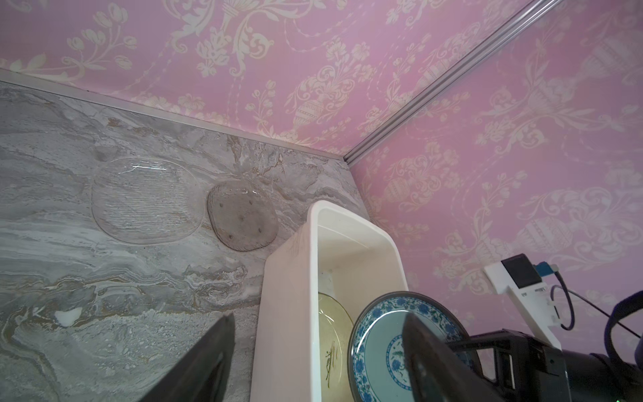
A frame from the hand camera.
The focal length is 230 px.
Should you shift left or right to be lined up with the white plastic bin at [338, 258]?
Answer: right
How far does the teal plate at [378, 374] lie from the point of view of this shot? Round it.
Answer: 26 cm
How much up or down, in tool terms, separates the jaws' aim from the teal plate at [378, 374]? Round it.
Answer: down by 20 cm
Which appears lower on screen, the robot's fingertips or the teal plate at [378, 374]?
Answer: the teal plate at [378, 374]
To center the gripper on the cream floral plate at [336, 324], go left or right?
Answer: right
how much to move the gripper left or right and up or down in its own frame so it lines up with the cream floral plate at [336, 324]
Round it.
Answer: right by 3 cm; down by 30 cm
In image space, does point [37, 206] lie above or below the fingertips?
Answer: above
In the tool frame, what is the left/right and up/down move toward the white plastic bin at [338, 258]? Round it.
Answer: right by 4 cm; down by 26 cm
